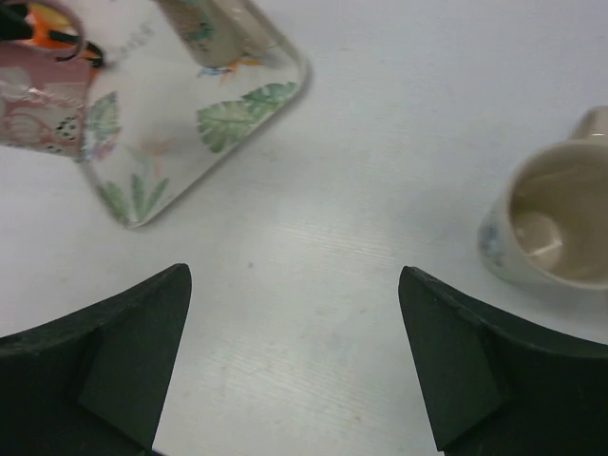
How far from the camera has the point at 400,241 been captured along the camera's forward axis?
37.9 centimetres

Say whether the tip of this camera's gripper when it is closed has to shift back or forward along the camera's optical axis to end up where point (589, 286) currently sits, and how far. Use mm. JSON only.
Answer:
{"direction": "forward", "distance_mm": 65}

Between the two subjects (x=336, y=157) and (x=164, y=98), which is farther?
(x=164, y=98)

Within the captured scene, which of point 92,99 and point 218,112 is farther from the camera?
point 92,99

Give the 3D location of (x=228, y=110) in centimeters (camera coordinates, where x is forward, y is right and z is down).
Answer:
(45.4, -8.9, -14.1)

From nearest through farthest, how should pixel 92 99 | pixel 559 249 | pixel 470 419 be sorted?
pixel 470 419
pixel 559 249
pixel 92 99

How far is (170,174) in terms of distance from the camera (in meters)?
0.459

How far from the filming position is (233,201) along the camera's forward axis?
43.4cm

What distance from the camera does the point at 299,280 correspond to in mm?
397

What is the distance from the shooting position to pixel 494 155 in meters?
0.372

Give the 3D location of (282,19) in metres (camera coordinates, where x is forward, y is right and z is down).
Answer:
(0.465, -0.024, -0.259)

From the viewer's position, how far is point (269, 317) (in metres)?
0.398

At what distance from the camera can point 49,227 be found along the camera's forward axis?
19.47 inches

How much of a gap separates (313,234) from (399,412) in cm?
19.3

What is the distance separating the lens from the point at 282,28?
462 millimetres

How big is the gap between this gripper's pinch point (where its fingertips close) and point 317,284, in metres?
0.247

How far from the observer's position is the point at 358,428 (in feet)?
1.167

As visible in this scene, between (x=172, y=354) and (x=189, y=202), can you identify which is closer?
(x=172, y=354)

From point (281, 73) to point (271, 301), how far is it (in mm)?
268

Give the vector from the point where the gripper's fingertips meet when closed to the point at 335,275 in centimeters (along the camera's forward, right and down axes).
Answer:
(23.9, 3.8, 3.2)

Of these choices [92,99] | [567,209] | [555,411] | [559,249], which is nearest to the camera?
[555,411]

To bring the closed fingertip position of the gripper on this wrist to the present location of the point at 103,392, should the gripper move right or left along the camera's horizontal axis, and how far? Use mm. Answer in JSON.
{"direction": "left", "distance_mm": 42}

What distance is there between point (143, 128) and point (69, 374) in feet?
1.524

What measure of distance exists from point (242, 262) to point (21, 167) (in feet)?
1.224

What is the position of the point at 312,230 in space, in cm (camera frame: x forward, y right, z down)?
(40.4, 1.1, 0.4)

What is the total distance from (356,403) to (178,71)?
1.462 ft

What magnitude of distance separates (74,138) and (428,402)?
0.335 meters
